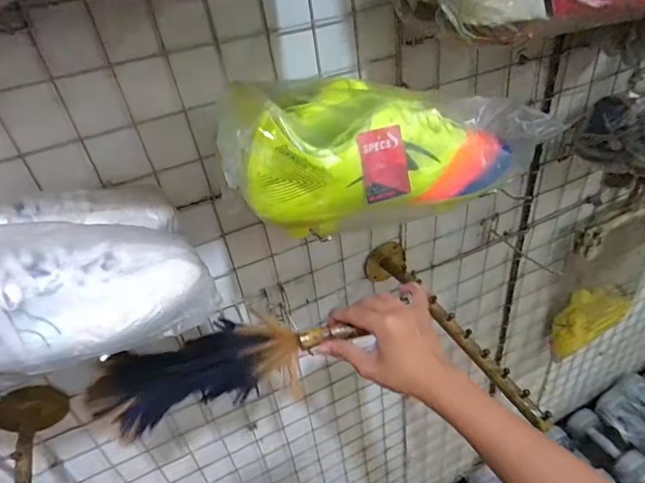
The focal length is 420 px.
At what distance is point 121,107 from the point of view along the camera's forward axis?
0.39 meters

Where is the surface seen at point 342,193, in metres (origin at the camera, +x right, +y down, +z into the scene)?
(0.015, -0.037, 0.328)

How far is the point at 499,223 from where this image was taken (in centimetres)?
71.2

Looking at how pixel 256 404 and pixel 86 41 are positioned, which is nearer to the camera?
pixel 86 41

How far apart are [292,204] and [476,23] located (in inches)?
7.85

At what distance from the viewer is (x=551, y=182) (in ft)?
2.38

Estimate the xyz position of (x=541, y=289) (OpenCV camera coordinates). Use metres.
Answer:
(0.439, 0.096, 0.852)

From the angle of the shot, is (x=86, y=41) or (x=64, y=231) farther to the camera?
(x=86, y=41)

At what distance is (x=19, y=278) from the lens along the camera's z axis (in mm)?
275

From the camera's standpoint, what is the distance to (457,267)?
0.73m

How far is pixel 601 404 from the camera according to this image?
1.28m

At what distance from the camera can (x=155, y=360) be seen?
40.1 centimetres

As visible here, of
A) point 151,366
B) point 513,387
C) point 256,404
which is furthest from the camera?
point 256,404

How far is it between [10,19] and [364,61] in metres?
0.32

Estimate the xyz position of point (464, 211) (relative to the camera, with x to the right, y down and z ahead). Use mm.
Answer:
(222, -47, 663)

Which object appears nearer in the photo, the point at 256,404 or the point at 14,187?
the point at 14,187

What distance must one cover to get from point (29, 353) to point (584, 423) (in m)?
1.47

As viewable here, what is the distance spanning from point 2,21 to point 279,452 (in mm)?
735

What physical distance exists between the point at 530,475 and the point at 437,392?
94 millimetres

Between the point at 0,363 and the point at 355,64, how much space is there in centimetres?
41.8

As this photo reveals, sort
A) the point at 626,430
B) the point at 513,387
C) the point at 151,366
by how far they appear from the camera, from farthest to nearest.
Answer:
the point at 626,430, the point at 513,387, the point at 151,366

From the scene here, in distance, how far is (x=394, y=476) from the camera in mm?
1041

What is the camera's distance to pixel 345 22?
1.461 ft
